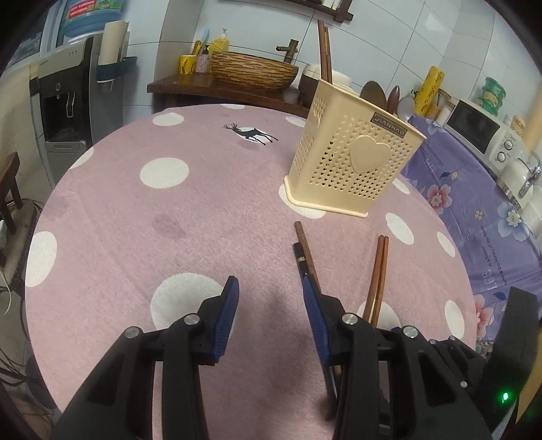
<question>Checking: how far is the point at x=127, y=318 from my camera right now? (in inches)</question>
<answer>4.8 in</answer>
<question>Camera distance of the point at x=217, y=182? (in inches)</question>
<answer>10.0 in</answer>
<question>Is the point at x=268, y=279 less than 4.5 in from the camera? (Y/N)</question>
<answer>N</answer>
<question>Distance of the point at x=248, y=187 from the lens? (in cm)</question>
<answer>26.4 cm</answer>
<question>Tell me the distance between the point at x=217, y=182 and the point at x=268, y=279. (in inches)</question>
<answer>5.5 in</answer>
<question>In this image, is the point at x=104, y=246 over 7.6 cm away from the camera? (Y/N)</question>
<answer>Y</answer>
